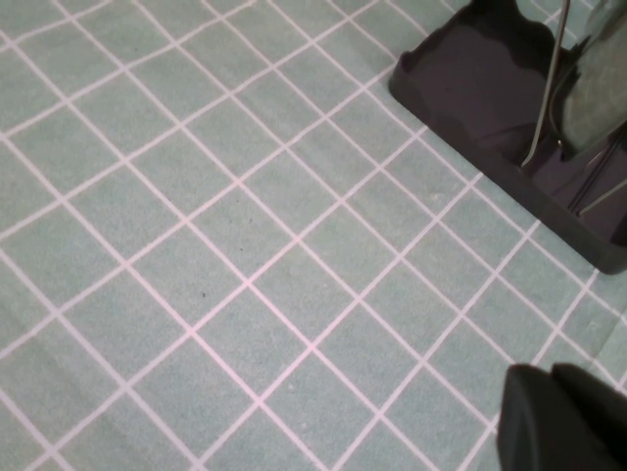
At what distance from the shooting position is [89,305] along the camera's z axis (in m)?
0.288

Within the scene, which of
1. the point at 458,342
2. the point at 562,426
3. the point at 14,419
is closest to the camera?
the point at 562,426

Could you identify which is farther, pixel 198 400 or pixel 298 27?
pixel 298 27

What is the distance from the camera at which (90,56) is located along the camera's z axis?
34.6cm

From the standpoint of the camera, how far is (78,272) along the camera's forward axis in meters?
0.294

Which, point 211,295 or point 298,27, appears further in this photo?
point 298,27

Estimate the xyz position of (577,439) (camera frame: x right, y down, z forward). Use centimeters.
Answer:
(3.9, 2.8, 8.8)

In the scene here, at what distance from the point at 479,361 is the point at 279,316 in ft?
0.376

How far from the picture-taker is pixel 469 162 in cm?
39.0

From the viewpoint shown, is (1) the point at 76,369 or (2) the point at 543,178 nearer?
(1) the point at 76,369

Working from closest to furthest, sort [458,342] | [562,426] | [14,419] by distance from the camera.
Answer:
1. [562,426]
2. [14,419]
3. [458,342]

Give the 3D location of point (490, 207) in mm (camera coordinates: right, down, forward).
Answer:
(113, -26, 379)

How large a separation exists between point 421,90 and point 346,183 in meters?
0.084

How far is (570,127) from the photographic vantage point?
1.031 feet

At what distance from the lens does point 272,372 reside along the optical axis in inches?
11.71

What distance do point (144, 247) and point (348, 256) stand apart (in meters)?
0.111

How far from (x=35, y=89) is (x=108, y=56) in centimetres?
4.6

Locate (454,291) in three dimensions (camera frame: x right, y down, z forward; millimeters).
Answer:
(82, 25, 345)

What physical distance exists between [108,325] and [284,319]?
0.087 m

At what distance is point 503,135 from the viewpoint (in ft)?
1.357

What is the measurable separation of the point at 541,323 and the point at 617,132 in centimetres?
18.8

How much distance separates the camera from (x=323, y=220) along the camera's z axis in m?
0.342

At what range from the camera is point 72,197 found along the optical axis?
12.14 inches
